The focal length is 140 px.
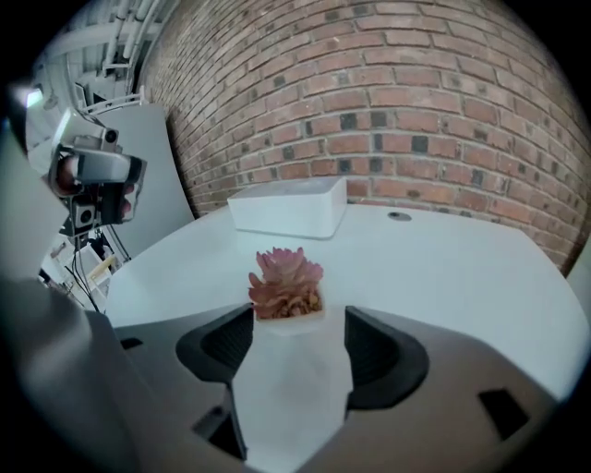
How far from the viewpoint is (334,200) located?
241 mm

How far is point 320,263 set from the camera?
20.8 cm

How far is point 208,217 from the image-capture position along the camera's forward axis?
0.53 m

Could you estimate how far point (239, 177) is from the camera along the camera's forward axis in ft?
1.82

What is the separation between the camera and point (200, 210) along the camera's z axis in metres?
0.89

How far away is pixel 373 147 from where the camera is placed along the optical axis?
0.965ft

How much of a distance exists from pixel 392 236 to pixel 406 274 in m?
0.10

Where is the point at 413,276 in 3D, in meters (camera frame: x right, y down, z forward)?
(0.155, 0.052, 0.153)

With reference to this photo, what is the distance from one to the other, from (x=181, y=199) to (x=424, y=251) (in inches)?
44.93

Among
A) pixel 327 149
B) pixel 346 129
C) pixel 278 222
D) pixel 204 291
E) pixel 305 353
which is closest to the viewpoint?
pixel 305 353

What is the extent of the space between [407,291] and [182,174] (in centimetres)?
128.0

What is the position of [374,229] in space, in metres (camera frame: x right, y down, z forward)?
(0.156, -0.017, 0.264)

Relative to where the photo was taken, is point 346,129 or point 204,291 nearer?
point 204,291

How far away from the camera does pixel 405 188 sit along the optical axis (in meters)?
0.31

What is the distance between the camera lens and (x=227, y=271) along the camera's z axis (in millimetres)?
225

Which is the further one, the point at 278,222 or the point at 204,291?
the point at 278,222

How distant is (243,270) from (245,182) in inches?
18.37
